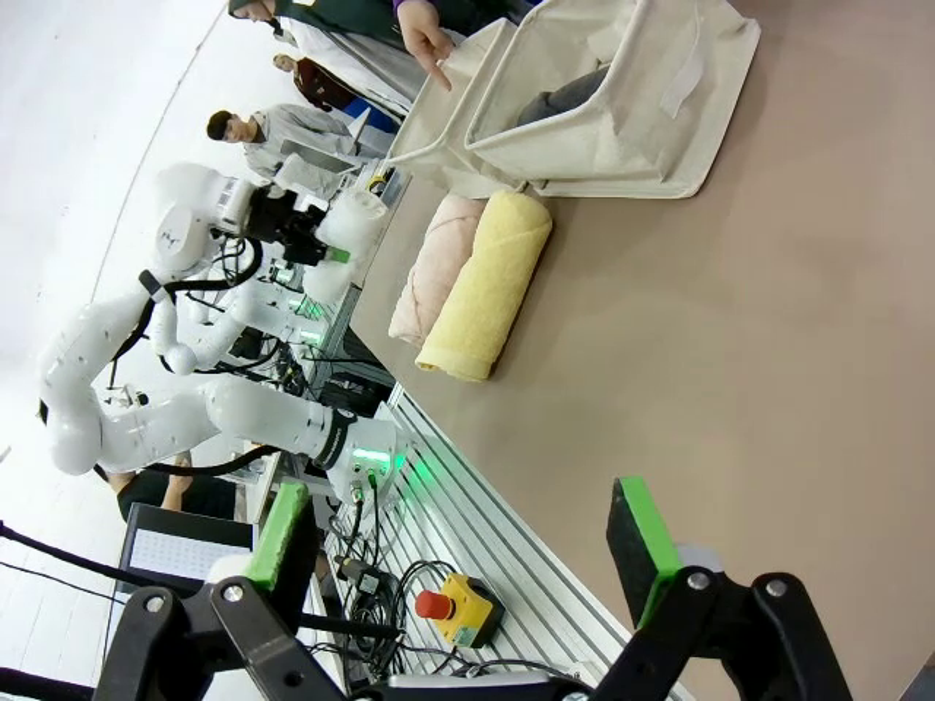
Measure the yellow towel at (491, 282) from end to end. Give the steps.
Actual size ≈ 20.8 cm
Endpoints: (449, 374), (530, 199)
Apparent size = √((530 − 449)² + (374 − 199)²) = 193 px
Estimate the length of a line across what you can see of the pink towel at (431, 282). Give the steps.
Actual size ≈ 20.9 cm
Endpoints: (407, 340), (467, 199)
Apparent size = √((467 − 407)² + (340 − 199)²) = 153 px
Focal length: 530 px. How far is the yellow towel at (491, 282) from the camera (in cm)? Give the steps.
Distance = focal length × actual size ÷ apparent size = 530 × 20.8 ÷ 193 = 57.1 cm
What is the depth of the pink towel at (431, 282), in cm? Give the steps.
Distance = focal length × actual size ÷ apparent size = 530 × 20.9 ÷ 153 = 72.4 cm
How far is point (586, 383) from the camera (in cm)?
46.0
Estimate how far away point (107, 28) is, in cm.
360.8
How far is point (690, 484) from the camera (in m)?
0.33
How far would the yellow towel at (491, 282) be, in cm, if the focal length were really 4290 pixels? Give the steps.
Distance = focal length × actual size ÷ apparent size = 4290 × 20.8 ÷ 193 = 462.3 cm
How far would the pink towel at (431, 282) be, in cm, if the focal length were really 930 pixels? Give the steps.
Distance = focal length × actual size ÷ apparent size = 930 × 20.9 ÷ 153 = 127.0 cm
